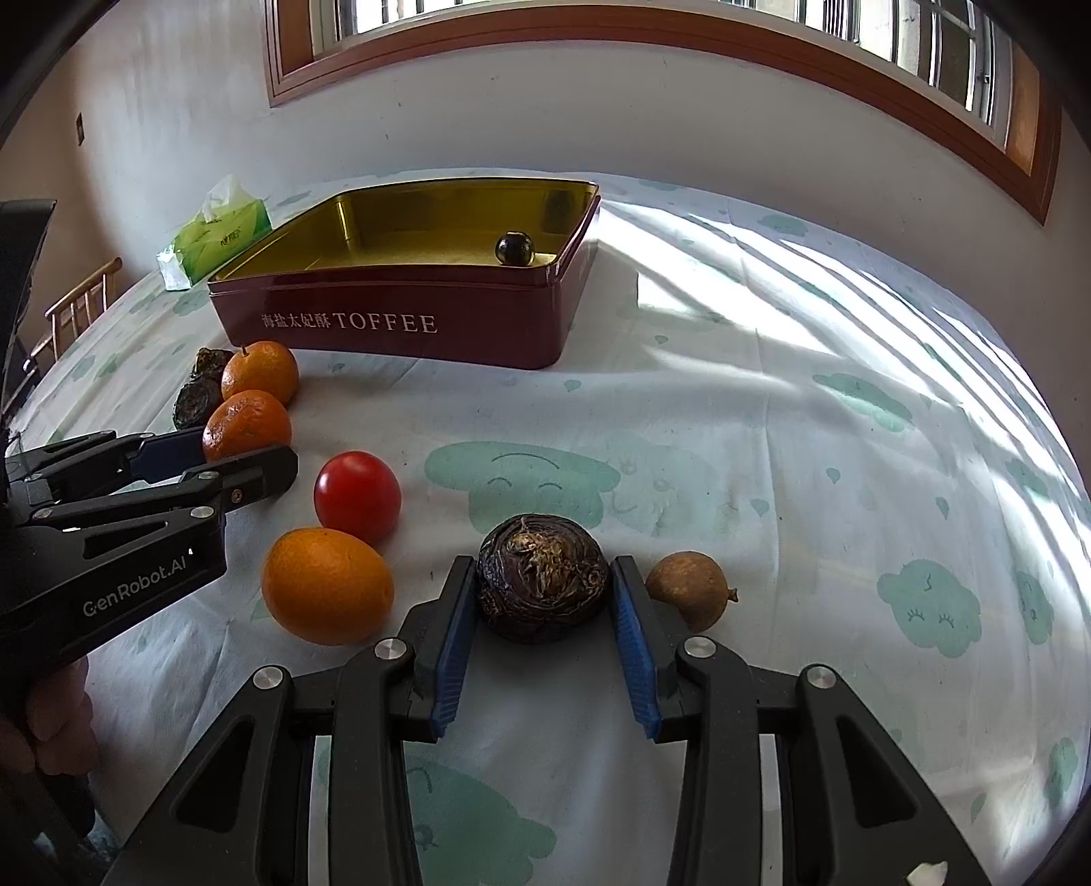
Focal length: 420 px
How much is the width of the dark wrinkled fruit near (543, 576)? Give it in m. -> 0.035m
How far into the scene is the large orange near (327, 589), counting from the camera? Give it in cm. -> 9.7cm
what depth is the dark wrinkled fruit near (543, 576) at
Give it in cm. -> 10.3cm
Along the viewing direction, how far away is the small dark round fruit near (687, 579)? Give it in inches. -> 4.1in
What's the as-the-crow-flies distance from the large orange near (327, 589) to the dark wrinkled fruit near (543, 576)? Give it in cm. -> 5.7cm
